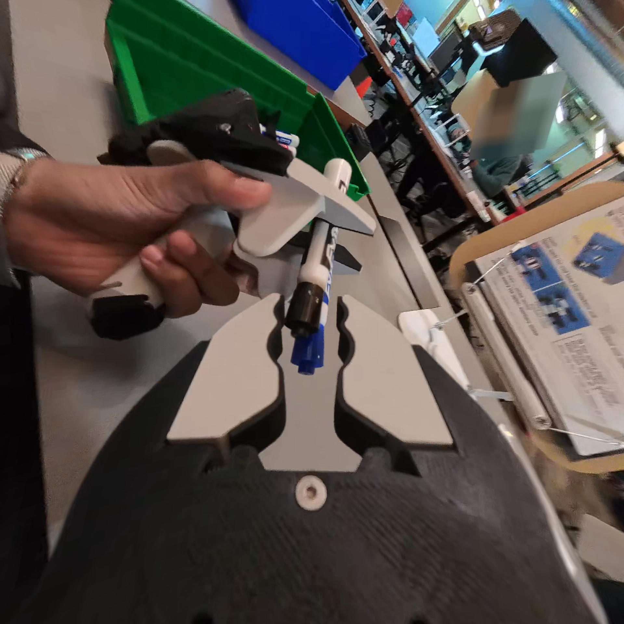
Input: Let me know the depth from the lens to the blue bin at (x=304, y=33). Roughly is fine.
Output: About 22 inches
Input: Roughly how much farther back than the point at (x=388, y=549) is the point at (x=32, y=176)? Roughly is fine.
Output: About 3 inches
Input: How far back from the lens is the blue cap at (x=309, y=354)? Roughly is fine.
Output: About 5 inches
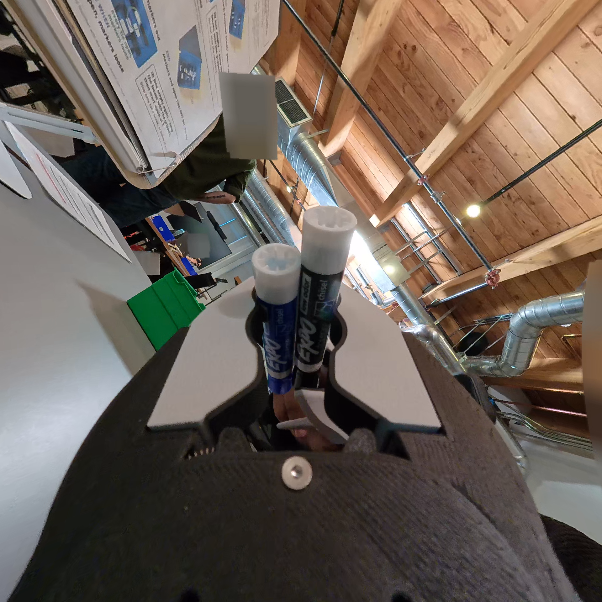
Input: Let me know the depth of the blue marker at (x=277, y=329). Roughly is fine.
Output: About 5 inches
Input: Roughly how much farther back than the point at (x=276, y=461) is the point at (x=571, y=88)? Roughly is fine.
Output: About 63 inches
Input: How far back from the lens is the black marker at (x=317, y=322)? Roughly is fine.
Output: About 5 inches
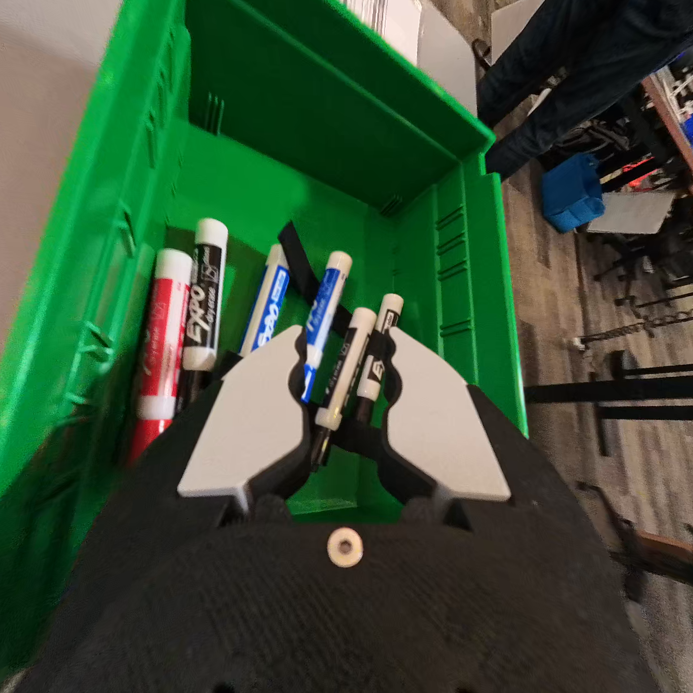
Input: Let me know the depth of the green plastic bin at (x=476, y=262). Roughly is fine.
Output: About 8 inches
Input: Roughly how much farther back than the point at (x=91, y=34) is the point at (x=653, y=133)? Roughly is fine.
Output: About 57 inches
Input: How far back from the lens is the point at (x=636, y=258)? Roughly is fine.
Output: About 99 inches
